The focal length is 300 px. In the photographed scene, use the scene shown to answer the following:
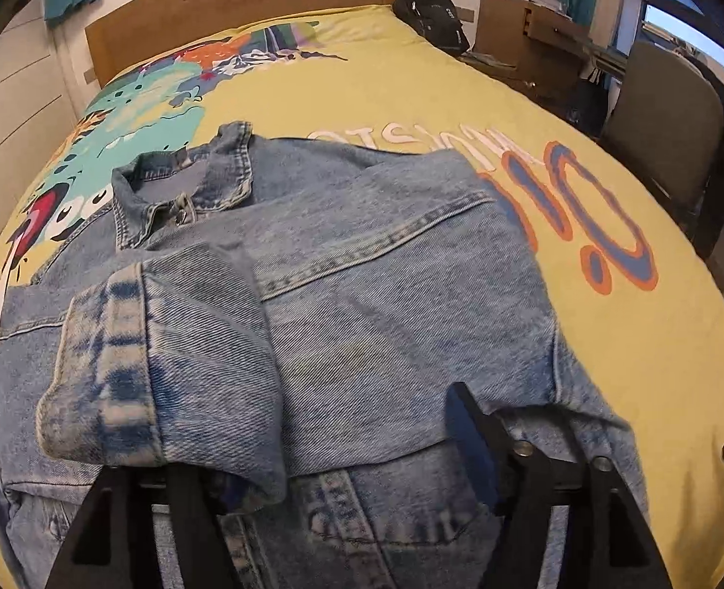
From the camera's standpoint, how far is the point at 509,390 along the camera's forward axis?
12.0 cm

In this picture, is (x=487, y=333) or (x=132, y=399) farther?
(x=487, y=333)

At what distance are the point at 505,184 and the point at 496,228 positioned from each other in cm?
11.6

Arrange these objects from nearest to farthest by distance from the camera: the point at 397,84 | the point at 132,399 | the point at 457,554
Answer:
the point at 132,399, the point at 457,554, the point at 397,84

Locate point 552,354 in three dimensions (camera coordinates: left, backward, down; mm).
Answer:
(-94, -126, 29)

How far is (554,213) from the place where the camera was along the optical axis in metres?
0.223

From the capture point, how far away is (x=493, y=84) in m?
0.502

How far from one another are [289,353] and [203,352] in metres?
0.051

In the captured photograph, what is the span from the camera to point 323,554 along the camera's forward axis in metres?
0.092

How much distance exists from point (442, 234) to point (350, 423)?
0.377 feet

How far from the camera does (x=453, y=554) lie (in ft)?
0.299

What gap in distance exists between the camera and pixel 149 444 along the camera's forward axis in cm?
6.0

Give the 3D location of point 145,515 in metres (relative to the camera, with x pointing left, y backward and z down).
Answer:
(0.061, -0.050, 0.061)

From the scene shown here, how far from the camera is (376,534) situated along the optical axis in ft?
0.324

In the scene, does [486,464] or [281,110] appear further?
[281,110]

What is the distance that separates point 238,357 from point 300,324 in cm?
4.7

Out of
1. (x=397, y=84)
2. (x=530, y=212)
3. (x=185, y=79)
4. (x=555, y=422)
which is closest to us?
(x=555, y=422)

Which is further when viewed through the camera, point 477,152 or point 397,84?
point 397,84

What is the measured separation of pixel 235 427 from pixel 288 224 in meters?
0.142

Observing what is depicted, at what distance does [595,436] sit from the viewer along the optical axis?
0.112 meters

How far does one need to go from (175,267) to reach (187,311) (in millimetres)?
28

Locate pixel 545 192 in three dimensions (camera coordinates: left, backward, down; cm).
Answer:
(-17.8, -24.2, -10.0)

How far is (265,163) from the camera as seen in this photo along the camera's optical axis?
0.809 feet
